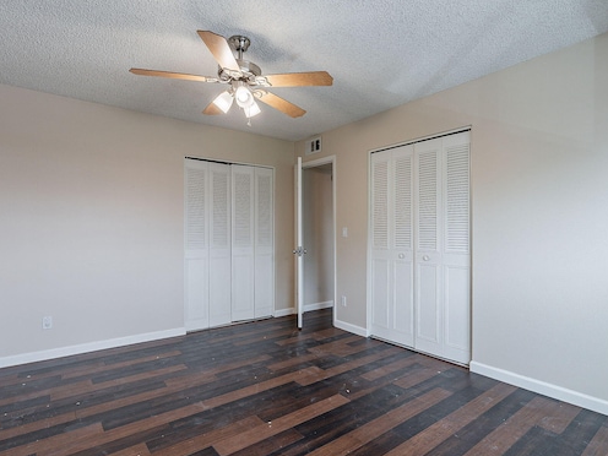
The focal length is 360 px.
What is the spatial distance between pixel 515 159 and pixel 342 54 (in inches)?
61.5

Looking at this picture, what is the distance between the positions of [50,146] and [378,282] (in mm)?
3519

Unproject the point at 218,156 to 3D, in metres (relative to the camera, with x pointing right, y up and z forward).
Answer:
(-1.04, 0.89, 4.57)

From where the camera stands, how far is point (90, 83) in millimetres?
3328

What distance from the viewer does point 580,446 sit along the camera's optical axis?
6.22 feet

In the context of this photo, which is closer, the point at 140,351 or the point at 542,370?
the point at 542,370

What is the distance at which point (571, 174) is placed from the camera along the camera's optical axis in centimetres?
239

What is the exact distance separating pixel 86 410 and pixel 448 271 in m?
3.02

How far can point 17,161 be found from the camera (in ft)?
11.3

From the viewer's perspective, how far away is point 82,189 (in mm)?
3727

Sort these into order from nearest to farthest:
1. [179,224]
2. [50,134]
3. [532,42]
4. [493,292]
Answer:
[532,42], [493,292], [50,134], [179,224]

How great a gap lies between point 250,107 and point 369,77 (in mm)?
1113

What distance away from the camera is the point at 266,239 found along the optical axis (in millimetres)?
5009

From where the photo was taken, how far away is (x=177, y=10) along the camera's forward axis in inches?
87.1

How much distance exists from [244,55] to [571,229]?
2.67 metres

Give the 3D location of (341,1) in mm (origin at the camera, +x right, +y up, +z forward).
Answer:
(221, 1291, 2072)

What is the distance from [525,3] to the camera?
2.01 meters

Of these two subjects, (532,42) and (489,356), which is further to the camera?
(489,356)

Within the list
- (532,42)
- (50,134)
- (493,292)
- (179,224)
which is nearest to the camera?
(532,42)

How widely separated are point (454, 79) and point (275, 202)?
2.82 meters

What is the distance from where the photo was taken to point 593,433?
2016mm

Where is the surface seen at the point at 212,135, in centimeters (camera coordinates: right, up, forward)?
(-110, 113, 453)

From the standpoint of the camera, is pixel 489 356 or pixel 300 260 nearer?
pixel 489 356
